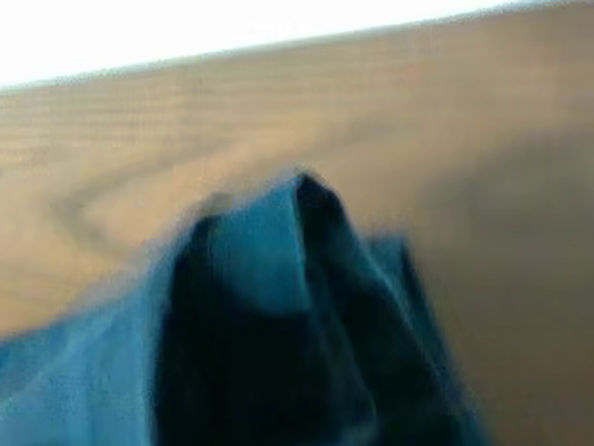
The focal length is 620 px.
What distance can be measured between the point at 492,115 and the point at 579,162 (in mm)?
41

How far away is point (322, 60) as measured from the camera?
0.316m

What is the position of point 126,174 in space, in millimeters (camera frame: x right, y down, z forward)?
(-91, -26, 323)

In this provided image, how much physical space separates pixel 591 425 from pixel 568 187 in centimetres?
8.9

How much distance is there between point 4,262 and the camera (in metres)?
0.321

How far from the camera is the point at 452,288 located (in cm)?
24.5

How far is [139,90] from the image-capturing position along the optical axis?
34.8 cm

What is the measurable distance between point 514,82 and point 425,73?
0.127ft

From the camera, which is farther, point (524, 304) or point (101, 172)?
point (101, 172)

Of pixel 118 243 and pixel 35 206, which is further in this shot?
pixel 35 206

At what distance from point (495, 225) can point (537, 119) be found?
51mm

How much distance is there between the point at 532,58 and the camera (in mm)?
281

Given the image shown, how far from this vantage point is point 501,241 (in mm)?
248

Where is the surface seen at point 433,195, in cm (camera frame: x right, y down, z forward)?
(5.6, -1.1, 26.5)

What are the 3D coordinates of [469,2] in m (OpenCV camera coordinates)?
(0.074, -0.096, 0.282)

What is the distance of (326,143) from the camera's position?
0.293 meters

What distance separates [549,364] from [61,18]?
28.3 cm

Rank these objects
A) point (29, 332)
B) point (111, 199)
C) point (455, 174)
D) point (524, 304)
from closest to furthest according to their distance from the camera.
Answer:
point (524, 304) < point (455, 174) < point (29, 332) < point (111, 199)

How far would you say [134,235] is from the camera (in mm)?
303

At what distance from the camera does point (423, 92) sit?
0.290 metres

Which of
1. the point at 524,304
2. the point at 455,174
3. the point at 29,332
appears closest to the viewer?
the point at 524,304

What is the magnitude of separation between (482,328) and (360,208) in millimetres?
71
